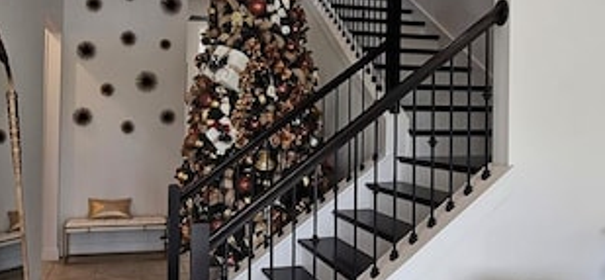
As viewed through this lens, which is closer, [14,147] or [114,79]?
[14,147]

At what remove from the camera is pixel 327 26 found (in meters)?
4.96

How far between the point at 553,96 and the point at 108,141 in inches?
165

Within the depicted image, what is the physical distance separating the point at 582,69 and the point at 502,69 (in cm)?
39

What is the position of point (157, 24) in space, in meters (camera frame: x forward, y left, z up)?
(5.45, 1.50, 1.19)

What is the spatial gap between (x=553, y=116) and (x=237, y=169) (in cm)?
199

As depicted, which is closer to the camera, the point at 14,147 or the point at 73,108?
the point at 14,147

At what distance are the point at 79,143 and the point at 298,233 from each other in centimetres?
285

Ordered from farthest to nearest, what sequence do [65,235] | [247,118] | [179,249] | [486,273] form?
[65,235], [247,118], [179,249], [486,273]

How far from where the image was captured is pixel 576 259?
104 inches

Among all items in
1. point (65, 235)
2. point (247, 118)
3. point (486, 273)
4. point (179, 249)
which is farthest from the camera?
point (65, 235)

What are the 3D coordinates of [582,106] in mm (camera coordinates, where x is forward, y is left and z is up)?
(2607, -1280, 157)

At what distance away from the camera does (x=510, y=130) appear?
2503 mm

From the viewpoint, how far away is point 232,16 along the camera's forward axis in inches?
149

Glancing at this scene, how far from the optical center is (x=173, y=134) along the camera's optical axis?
5.58 metres

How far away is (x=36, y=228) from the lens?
383 cm

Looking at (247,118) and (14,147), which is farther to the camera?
(247,118)

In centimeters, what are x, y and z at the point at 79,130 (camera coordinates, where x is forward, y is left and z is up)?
(524, 223, 10)

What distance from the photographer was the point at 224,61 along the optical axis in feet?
12.4

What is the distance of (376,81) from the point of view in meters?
4.33

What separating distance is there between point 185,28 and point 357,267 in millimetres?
3612

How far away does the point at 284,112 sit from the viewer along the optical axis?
3.80 meters

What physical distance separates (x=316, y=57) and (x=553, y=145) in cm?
290
